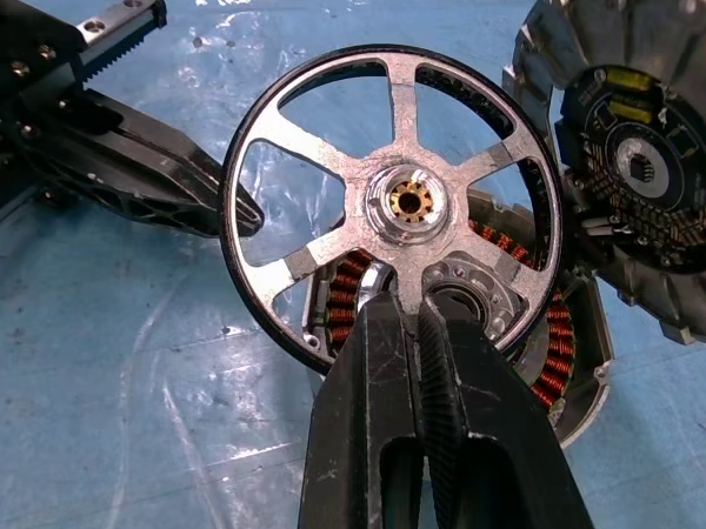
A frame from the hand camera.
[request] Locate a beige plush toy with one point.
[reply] not in this picture
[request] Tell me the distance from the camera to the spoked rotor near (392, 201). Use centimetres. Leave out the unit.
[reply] 10.2
